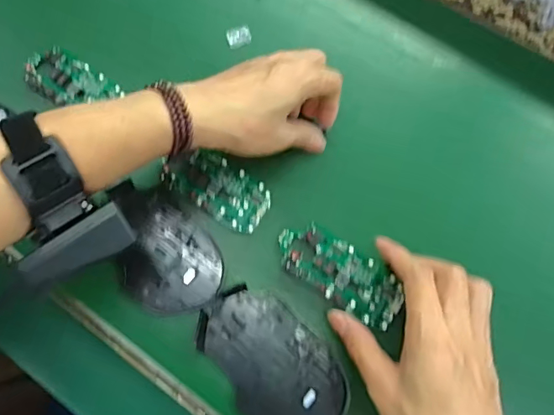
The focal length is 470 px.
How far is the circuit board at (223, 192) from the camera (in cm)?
37.6
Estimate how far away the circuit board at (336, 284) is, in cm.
35.0
